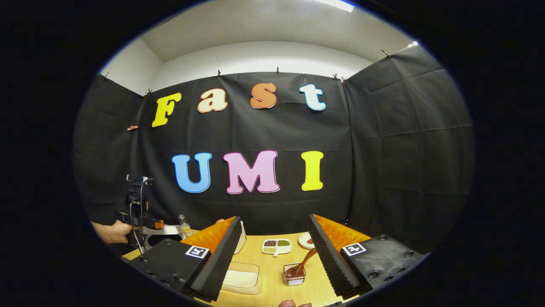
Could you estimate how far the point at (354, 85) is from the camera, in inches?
35.9 in
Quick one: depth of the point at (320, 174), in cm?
92.1 cm
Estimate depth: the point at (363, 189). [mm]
838 mm
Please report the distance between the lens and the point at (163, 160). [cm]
78.8 cm
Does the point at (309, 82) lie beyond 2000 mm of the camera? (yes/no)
no
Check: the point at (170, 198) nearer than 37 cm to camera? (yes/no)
no
